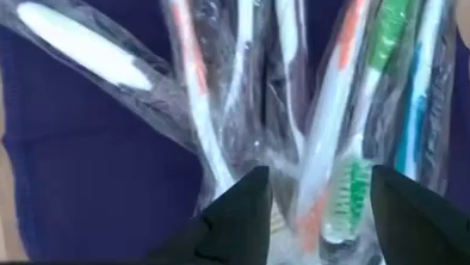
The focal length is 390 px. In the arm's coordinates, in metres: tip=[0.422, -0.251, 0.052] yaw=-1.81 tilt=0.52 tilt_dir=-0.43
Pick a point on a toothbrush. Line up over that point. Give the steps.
Toothbrush: pixel (352, 177)
Spot straight below the gripper: (305, 178)
Gap right in the picture: about 0.015 m
Gap up in the picture: about 0.001 m
Picture right, in the arm's axes = (cos(yaw), sin(yaw)) = (cos(-1.81), sin(-1.81)) = (-0.237, -0.972)
Picture up, in the arm's axes = (-sin(yaw), cos(yaw)) = (0.972, -0.237)
Move = gap right * picture right + gap up * picture up = 0.015 * (-0.237, -0.972) + 0.001 * (0.972, -0.237) = (-0.003, -0.015) m
New position = tip + move = (0.422, -0.251) + (-0.003, -0.015) = (0.419, -0.266) m
Length of the move = sqrt((-0.003)^2 + (-0.015)^2) = 0.015 m
Already lined up (within 0.02 m)? 0.015 < 0.02, so yes
